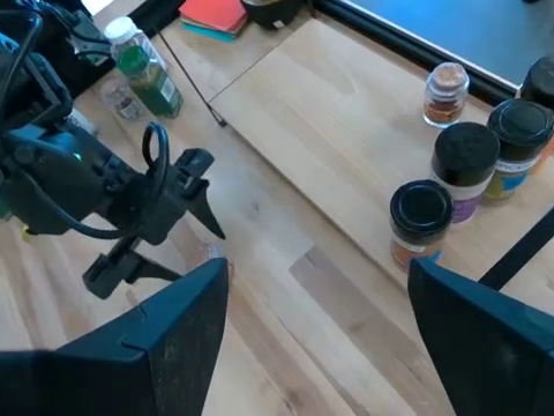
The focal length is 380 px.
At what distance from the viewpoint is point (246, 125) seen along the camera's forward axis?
19.11 inches

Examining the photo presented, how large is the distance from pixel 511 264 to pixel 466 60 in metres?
0.376

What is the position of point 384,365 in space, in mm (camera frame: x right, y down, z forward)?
(106, 155, 363)

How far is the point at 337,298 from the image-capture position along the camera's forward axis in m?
0.403

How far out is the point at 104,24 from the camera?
0.744 metres

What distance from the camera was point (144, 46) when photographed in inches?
21.13

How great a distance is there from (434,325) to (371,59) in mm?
455

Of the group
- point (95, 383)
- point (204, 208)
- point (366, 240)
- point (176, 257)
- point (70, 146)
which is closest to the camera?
point (95, 383)

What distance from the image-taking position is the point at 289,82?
49.7 cm

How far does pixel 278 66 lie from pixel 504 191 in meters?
0.329

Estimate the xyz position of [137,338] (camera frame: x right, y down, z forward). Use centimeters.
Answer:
(-2.3, 2.1, 6.2)

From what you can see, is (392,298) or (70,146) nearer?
(70,146)

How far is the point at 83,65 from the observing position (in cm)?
66.2

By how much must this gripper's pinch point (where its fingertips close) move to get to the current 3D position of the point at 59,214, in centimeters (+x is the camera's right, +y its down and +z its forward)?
(-17.1, -1.4, 16.4)

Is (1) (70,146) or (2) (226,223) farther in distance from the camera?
(2) (226,223)

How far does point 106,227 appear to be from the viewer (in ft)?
1.762

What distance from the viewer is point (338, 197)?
1.331 feet

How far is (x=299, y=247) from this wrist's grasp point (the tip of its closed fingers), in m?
0.332

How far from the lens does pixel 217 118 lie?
0.563 meters

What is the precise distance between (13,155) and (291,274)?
28.4 cm

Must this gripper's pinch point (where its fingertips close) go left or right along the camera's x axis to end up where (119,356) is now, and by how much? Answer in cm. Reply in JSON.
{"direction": "left", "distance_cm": 3.6}

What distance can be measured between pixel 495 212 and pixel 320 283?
0.193 meters

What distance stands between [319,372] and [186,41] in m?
0.582

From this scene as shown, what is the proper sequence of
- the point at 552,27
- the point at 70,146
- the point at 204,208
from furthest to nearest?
1. the point at 552,27
2. the point at 204,208
3. the point at 70,146

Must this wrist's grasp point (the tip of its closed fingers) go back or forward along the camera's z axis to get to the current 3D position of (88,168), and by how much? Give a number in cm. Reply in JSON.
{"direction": "forward", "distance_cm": 17.6}

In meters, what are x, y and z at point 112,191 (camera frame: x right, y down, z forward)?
(-0.147, -0.015, 0.337)

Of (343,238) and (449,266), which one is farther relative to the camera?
(343,238)
